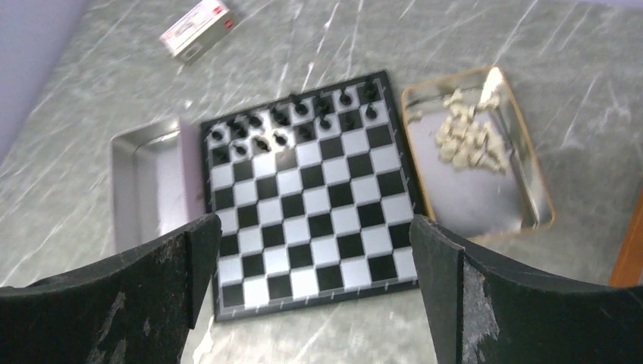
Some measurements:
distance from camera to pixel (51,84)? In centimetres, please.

61.1 centimetres

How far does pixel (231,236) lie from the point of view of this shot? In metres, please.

0.432 metres

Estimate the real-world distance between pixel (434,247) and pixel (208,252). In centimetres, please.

8.8 centimetres

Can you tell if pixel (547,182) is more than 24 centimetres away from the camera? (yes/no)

yes

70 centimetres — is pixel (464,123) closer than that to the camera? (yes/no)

yes

